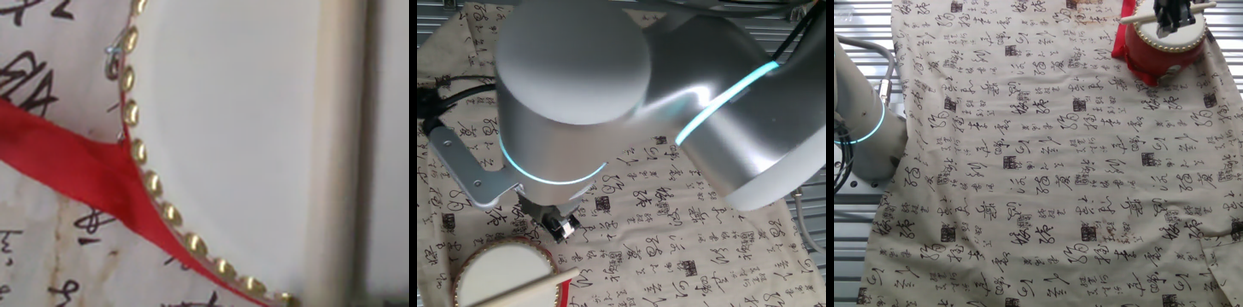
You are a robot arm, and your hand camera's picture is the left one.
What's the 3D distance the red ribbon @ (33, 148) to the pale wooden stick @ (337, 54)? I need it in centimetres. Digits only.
17.5
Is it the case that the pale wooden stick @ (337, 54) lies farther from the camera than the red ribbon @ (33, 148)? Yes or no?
no
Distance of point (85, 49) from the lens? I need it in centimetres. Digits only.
37.4
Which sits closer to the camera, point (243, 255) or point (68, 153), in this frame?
point (243, 255)
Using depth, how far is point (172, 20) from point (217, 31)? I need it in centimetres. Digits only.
1.5
